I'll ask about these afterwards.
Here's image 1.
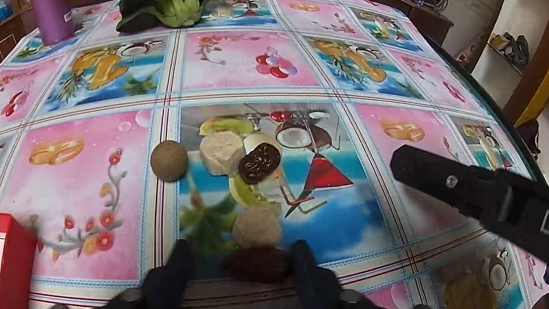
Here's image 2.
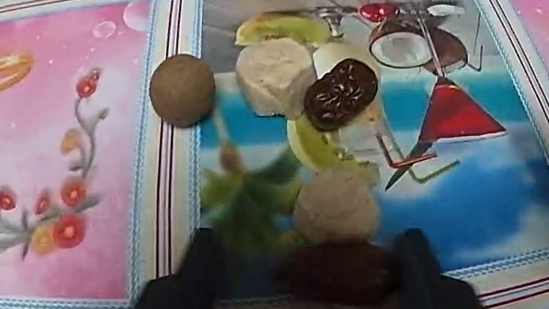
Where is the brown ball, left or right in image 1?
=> left
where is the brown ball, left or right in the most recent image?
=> left
